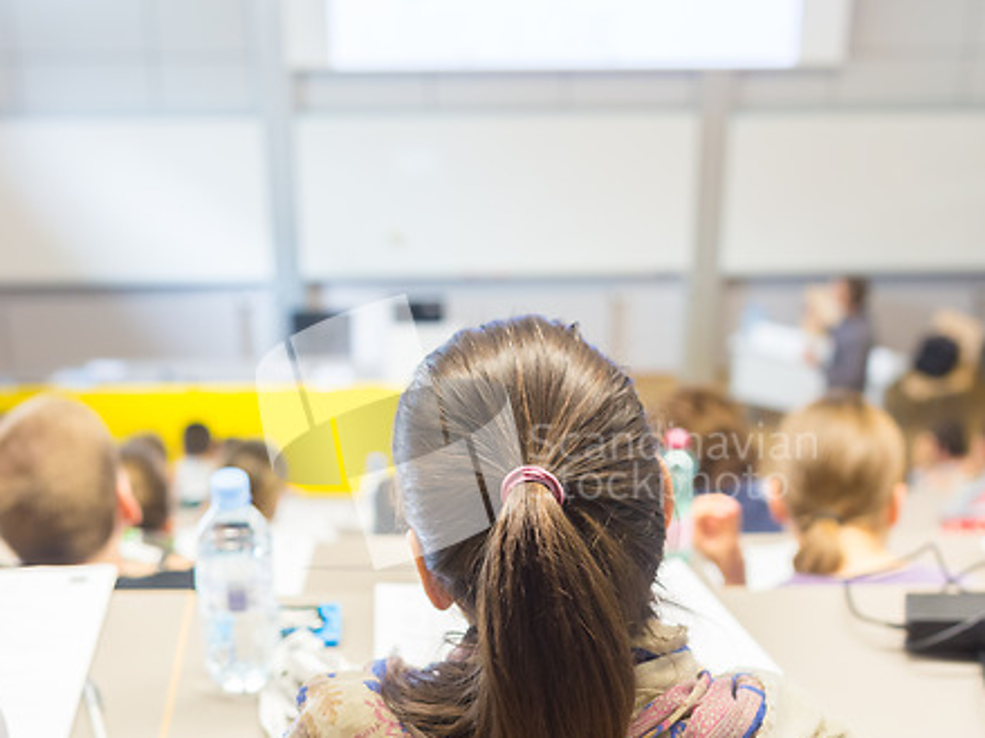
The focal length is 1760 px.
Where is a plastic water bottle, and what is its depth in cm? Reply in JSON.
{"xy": [236, 586], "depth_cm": 163.9}
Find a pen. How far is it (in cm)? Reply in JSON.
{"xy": [99, 725], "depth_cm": 149.1}
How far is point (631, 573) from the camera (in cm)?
124.7
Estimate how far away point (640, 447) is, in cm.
127.6
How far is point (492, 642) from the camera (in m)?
1.21
